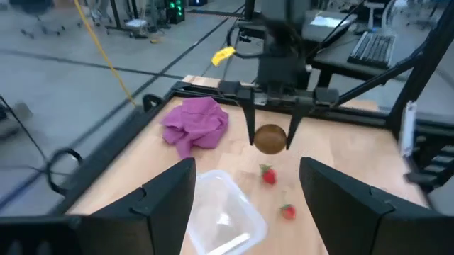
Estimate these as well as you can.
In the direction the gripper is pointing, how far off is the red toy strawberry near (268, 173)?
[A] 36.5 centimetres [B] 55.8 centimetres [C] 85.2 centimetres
A
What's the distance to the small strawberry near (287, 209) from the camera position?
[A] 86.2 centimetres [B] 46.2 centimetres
B
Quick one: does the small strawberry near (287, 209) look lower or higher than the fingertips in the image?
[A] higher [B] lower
B
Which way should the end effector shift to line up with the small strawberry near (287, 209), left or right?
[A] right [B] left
A
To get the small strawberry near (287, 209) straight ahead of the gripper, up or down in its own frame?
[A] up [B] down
B
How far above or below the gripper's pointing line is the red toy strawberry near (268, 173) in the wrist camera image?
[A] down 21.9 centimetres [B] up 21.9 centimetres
A
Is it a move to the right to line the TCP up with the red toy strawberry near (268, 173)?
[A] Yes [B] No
A
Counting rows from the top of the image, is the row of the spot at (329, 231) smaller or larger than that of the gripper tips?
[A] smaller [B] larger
B
